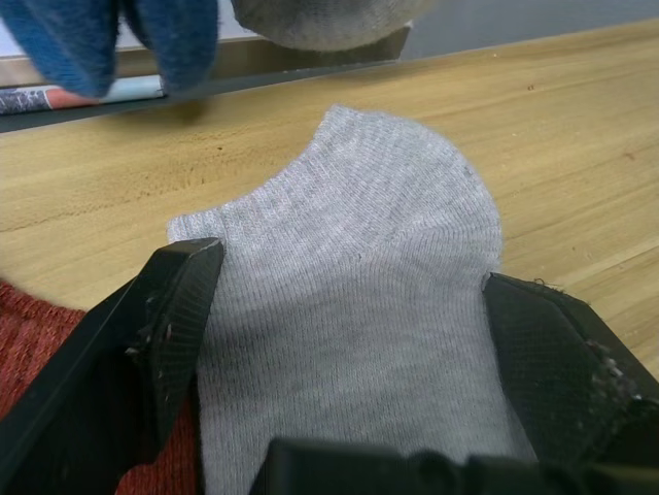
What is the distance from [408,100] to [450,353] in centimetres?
12.7

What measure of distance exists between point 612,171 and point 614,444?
5.76 inches

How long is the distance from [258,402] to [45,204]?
0.10 m

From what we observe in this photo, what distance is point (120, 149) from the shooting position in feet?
0.48

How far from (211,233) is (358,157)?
0.154ft

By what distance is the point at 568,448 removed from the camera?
70mm

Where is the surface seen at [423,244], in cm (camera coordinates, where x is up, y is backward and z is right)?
(0.0, -10.5, 2.6)

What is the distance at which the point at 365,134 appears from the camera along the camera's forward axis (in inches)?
4.83

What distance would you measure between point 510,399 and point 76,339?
3.25 inches

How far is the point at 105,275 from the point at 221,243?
0.04m

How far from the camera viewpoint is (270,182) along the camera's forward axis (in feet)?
0.39

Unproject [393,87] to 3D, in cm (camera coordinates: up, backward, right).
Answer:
(7.3, -18.7, 3.3)

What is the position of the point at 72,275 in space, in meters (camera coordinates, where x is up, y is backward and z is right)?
(-0.009, -0.116, -0.070)

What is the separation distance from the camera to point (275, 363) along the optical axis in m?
0.09

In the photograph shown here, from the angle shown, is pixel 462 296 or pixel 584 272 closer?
pixel 462 296

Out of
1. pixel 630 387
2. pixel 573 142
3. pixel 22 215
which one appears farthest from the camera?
pixel 573 142

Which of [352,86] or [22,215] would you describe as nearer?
[22,215]

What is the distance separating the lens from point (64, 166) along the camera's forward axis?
13.9 cm

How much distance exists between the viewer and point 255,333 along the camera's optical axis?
3.66 inches

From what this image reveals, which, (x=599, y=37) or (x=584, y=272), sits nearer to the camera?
(x=584, y=272)

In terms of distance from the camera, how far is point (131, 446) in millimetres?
66

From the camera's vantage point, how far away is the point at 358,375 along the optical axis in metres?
0.09

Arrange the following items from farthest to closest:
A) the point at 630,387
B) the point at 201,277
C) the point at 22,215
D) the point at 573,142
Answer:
the point at 573,142, the point at 22,215, the point at 201,277, the point at 630,387
